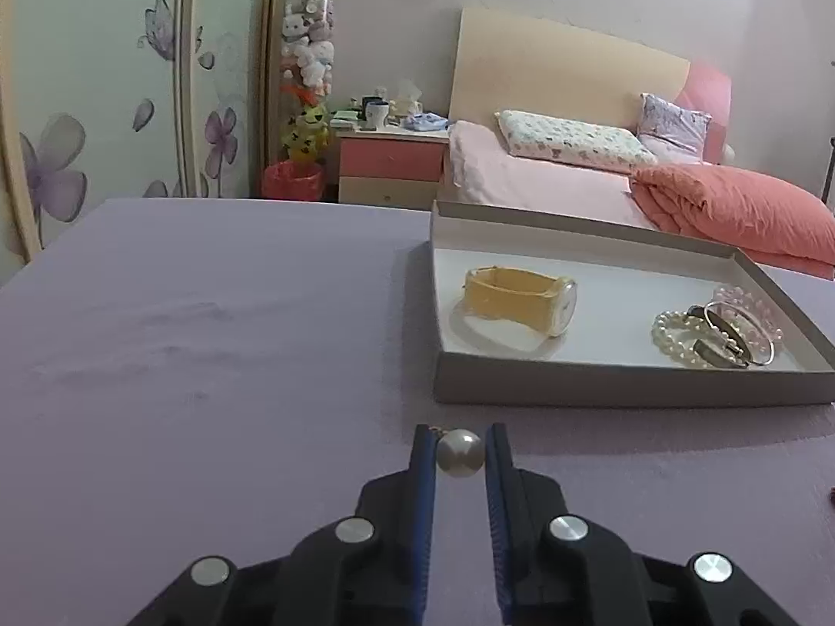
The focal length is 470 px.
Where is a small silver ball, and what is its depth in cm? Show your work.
Pixel: (460, 452)
Edges: (460, 428), (460, 477)
Span in pixels = 477 - 428 = 49 px
Real span ≈ 1.4 cm
Distance = focal length * real span / span in pixels = 470 * 1.4 / 49 = 13.4 cm
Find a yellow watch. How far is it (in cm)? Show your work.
Pixel: (540, 303)
Edges: (465, 290), (574, 309)
Span in pixels = sqrt((574 - 465)^2 + (309 - 290)^2) = 111 px
Real span ≈ 7.3 cm
Distance = focal length * real span / span in pixels = 470 * 7.3 / 111 = 30.9 cm
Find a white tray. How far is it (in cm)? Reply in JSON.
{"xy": [630, 275], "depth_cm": 41.0}
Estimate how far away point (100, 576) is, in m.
0.13
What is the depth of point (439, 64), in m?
1.95
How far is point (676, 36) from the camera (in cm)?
189.8
